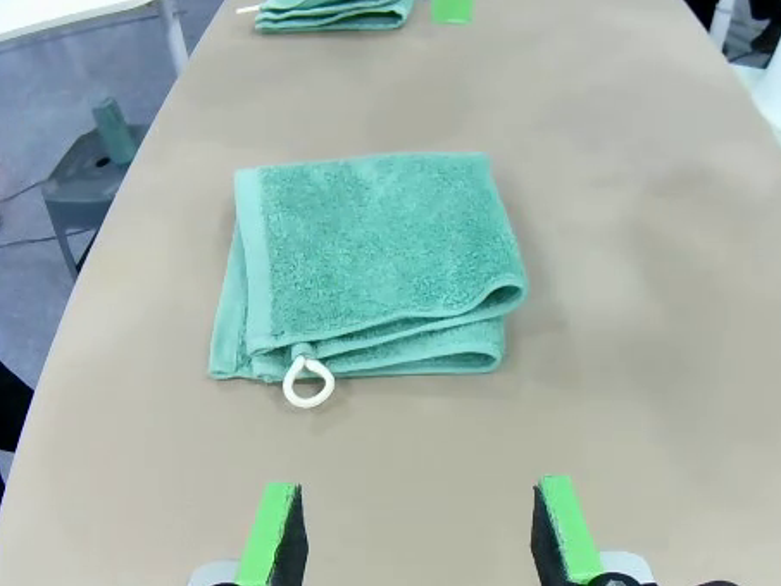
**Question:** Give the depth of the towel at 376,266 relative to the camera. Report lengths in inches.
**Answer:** approx. 15.8 inches

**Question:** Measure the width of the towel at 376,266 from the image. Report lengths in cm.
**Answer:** approx. 19.9 centimetres

